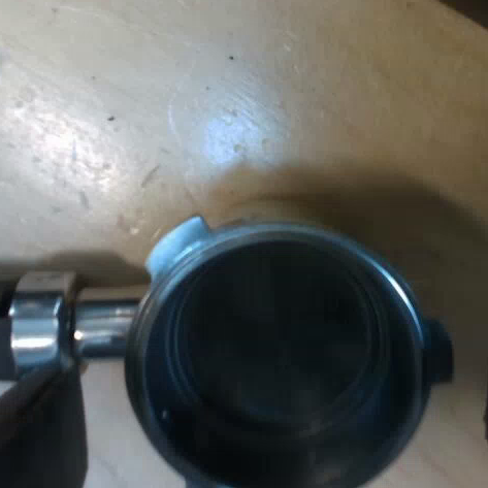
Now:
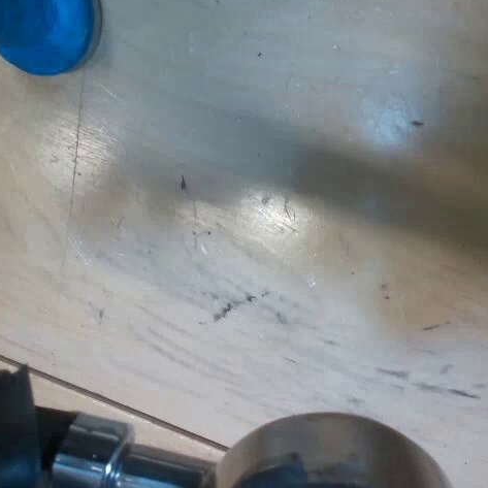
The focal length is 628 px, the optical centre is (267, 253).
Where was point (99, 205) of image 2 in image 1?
out of view
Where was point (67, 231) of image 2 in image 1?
out of view
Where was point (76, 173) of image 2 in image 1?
out of view
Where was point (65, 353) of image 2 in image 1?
out of view
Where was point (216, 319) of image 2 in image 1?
out of view
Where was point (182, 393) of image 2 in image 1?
out of view
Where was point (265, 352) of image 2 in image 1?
out of view
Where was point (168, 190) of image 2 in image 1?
out of view
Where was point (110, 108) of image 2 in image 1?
out of view
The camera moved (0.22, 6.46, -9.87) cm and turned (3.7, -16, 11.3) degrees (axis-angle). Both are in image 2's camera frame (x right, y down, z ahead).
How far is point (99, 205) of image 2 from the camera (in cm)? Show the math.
In image 1: out of view, so can't triangulate
Depth by eye ≈ 29.5 cm
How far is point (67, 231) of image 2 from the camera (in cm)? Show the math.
In image 1: out of view, so can't triangulate
Depth by eye ≈ 30.4 cm
